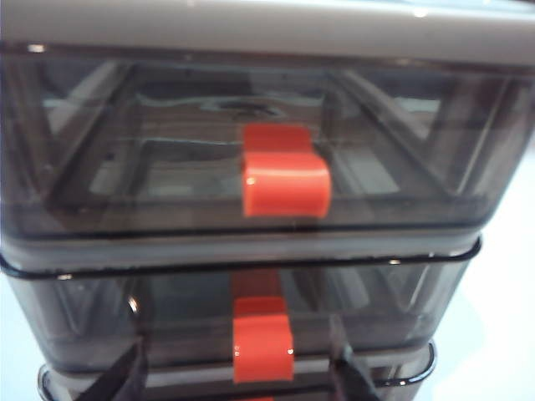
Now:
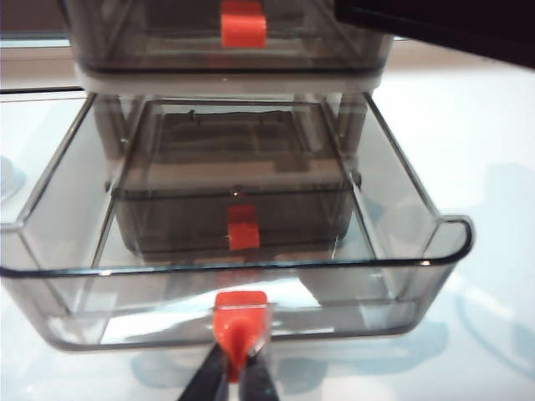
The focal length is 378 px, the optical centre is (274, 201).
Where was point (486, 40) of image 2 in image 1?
moved
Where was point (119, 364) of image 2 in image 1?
out of view
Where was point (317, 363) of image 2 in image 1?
out of view
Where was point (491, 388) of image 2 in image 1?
out of view
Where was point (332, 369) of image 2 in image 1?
out of view
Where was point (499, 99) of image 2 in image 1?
out of view
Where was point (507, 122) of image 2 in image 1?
out of view
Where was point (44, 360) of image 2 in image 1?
out of view
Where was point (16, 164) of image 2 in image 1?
out of view
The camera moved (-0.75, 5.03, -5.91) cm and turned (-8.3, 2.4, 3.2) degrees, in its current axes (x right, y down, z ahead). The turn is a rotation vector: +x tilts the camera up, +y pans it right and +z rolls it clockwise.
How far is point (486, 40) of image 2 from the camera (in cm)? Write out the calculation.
Same point in image 1: it moved, so can't triangulate
Depth ≈ 10.6 cm
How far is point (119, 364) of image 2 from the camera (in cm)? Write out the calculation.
Same point in image 1: out of view, so can't triangulate
Depth ≈ 16.8 cm
